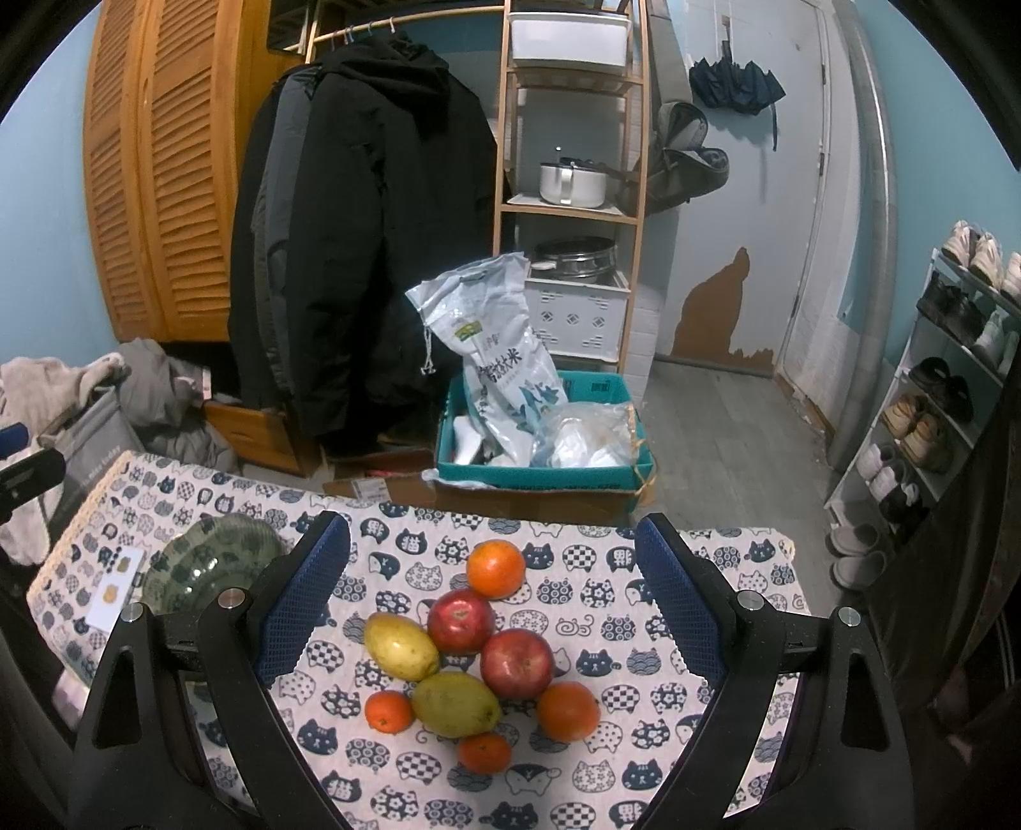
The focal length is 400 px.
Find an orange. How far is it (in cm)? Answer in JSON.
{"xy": [494, 565], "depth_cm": 38.6}
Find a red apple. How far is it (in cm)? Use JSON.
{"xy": [515, 664], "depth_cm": 30.1}
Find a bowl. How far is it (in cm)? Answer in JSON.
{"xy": [224, 551], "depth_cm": 43.0}
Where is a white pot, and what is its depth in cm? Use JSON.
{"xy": [568, 186], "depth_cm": 69.2}
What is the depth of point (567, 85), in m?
0.692
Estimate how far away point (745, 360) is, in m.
1.587
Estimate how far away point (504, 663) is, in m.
0.301
